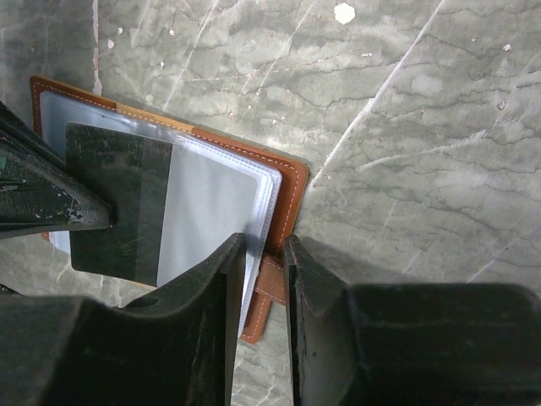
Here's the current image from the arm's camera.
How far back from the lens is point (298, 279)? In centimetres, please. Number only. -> 9.3
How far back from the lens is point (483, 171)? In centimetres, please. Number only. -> 12.1
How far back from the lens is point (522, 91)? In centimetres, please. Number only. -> 11.0
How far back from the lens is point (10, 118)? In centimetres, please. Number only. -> 14.4
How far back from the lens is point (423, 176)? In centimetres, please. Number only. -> 12.8
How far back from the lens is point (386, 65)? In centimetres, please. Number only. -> 12.1
